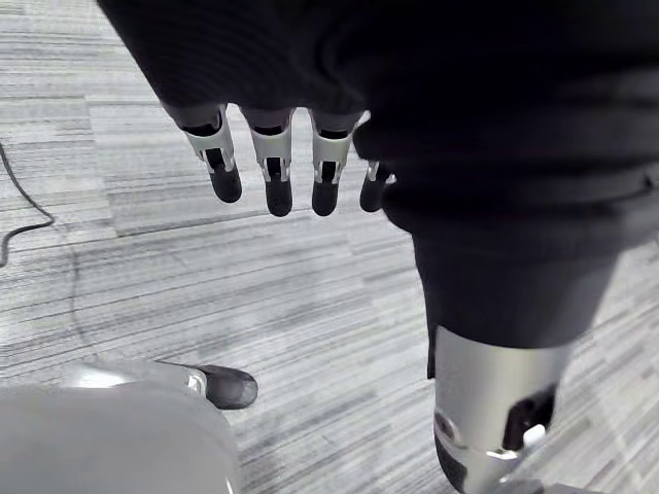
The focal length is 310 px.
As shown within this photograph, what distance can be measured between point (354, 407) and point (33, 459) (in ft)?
1.711

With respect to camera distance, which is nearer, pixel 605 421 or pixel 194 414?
pixel 194 414

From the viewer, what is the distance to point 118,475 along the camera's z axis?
0.563 ft

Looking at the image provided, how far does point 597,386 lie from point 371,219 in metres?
0.761

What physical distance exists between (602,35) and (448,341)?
2.50 inches

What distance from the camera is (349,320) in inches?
26.02

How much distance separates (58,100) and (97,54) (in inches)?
5.87

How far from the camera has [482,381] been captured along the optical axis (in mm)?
76

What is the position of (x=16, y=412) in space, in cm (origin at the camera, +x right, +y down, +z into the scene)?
(-18.0, 8.7, 17.2)

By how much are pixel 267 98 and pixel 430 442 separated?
28.31 inches

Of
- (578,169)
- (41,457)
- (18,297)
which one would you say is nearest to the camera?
(578,169)

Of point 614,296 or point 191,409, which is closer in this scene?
point 191,409

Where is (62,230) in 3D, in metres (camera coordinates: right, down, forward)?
(-0.480, -0.047, 0.542)

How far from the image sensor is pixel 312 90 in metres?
0.072

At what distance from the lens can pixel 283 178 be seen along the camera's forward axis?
0.165 metres

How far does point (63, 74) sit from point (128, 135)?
0.186 metres

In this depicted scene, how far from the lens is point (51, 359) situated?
47.8 centimetres

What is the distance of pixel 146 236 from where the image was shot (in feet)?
1.912

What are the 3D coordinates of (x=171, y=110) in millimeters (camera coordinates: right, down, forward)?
(-50, -44, 94)

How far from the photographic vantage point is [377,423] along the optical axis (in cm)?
60.8

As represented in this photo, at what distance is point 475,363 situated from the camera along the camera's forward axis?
0.247ft

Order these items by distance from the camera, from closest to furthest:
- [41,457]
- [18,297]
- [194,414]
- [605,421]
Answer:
[41,457], [194,414], [18,297], [605,421]
